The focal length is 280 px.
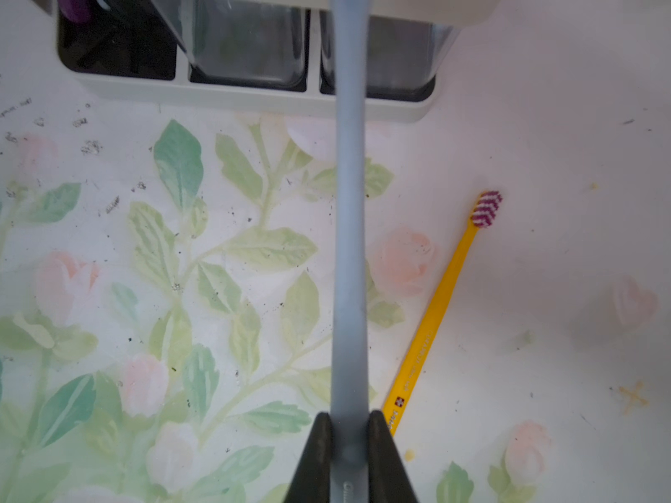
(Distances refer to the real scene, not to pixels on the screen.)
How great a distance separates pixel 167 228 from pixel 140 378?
3.72 inches

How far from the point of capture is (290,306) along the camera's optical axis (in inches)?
7.59

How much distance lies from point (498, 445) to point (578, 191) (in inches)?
7.21

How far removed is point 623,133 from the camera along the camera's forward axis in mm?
201

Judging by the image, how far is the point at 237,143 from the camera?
0.193m

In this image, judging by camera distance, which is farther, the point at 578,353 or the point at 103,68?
the point at 578,353

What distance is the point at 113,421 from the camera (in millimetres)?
189

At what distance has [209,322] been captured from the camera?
0.628ft

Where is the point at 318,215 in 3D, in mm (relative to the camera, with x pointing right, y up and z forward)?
(-11, 22, 194)

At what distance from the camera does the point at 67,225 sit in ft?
0.622

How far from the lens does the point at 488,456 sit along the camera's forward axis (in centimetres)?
19.6

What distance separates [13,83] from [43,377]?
0.176 metres

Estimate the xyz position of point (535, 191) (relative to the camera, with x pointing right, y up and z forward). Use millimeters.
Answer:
(145, 40, 199)

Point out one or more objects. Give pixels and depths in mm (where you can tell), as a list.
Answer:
- grey-blue toothbrush (348, 260)
- yellow toothbrush (435, 314): 191 mm

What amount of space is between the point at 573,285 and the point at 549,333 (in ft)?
0.123

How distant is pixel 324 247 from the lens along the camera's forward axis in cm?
19.4
